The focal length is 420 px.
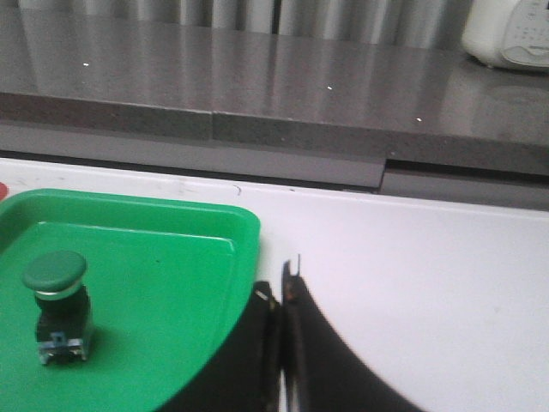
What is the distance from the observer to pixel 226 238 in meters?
0.44

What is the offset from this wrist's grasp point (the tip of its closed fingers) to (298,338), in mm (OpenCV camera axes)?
(2, -4, -34)

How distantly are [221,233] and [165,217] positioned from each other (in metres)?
0.06

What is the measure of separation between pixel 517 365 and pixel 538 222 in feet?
0.84

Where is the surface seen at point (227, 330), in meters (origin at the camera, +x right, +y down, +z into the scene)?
(-0.032, 0.096, 0.304)

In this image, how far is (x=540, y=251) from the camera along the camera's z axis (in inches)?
18.48

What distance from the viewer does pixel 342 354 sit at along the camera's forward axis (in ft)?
0.25

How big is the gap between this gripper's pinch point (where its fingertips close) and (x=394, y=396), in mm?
55

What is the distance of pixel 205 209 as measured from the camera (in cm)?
43.8

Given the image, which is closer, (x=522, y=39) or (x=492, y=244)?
(x=492, y=244)

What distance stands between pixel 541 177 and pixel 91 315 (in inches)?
21.08

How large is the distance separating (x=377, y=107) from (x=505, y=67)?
1.439 feet

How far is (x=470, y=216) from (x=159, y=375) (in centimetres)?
40.9

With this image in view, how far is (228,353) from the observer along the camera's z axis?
3.06 inches

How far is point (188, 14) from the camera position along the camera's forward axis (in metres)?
1.04

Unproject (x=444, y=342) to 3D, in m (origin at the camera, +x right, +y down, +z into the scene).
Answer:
(0.141, 0.119, 0.346)

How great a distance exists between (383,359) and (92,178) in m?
0.40

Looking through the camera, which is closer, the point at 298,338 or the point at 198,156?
the point at 298,338

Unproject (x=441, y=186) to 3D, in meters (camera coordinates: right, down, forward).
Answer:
(0.222, -0.012, 0.556)

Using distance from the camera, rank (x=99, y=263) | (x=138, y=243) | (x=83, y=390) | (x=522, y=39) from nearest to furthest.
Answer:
(x=83, y=390), (x=99, y=263), (x=138, y=243), (x=522, y=39)

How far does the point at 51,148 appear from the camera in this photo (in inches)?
22.37

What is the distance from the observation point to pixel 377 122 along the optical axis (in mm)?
529

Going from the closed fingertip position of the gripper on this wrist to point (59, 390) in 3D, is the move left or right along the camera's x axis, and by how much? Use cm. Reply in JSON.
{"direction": "left", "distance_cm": 14.3}

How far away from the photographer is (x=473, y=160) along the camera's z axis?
20.31 inches

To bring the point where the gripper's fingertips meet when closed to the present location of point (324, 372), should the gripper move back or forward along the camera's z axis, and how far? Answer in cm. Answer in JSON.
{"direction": "back", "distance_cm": 4.6}

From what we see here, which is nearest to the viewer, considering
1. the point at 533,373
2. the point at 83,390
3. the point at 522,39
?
the point at 83,390

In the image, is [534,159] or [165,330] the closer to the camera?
[165,330]
